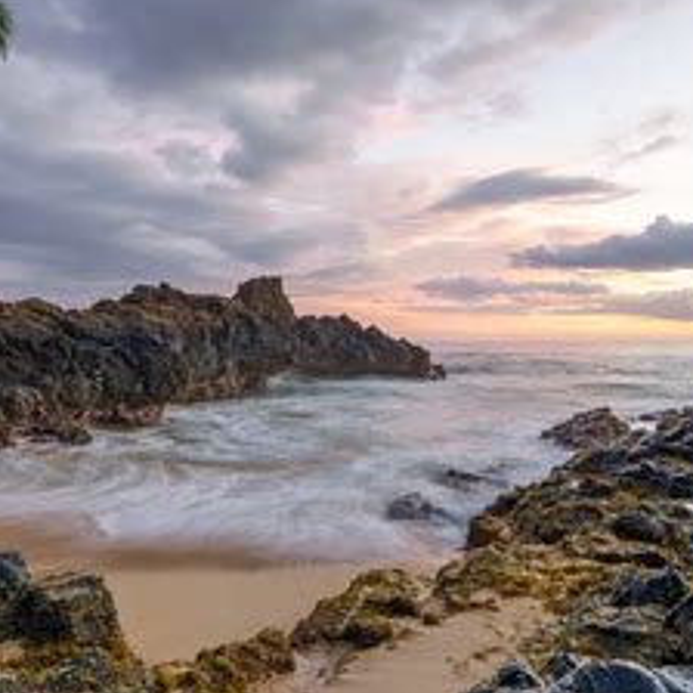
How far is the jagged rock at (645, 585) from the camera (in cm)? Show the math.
Endpoints: (618, 586), (688, 589)
Real size ~ 35.7 cm
Size in the image = sqrt((688 - 618)**2 + (589 - 586)**2) = 70 px
Focal length ~ 760 px
Distance = focal length * real size / size in the image = 760 * 35.7 / 70 = 387.6 cm
